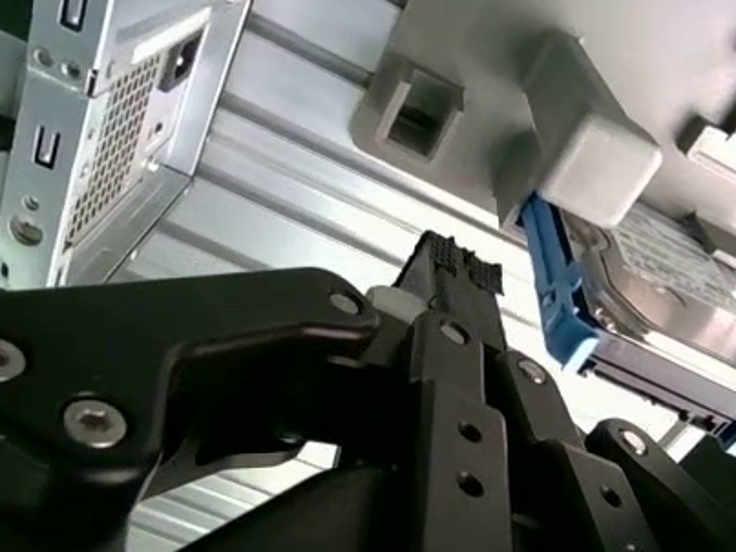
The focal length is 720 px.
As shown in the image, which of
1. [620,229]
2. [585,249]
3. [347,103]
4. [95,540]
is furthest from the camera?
[347,103]

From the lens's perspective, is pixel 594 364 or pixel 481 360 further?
pixel 594 364

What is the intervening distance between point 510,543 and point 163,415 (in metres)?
0.040

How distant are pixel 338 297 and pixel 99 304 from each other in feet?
0.127

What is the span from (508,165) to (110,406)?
304 mm

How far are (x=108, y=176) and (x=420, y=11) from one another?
0.499ft

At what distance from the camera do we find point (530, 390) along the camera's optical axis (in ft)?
0.391

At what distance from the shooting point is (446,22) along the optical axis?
12.99 inches

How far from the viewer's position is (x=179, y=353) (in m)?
0.087

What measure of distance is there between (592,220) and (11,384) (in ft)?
0.596

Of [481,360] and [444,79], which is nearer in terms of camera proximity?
[481,360]

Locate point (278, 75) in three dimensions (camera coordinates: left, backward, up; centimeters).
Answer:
(4.2, -35.3, 9.4)

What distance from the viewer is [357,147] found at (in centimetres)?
36.2

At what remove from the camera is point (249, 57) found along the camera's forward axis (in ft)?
1.149

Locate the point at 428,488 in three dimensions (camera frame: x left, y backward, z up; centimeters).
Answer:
(-0.7, -7.8, -2.3)

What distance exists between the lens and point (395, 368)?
114mm

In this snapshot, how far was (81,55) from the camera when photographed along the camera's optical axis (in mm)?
182

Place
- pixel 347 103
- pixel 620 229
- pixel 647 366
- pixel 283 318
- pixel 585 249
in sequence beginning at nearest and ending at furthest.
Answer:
1. pixel 283 318
2. pixel 647 366
3. pixel 585 249
4. pixel 620 229
5. pixel 347 103

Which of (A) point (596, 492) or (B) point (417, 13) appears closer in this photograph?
(A) point (596, 492)

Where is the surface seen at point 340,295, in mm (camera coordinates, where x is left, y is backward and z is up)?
(4, -116, -3)

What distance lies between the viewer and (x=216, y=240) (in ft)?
1.308

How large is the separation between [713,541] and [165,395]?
78 mm

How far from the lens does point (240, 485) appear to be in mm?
480
